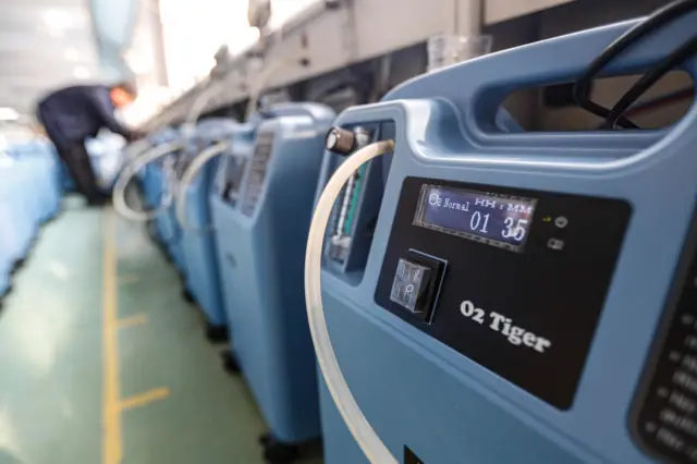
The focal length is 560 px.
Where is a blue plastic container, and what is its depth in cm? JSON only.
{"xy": [273, 267], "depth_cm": 97.6}
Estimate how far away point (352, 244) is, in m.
0.722
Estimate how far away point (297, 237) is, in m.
0.987
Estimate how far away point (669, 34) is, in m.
0.481
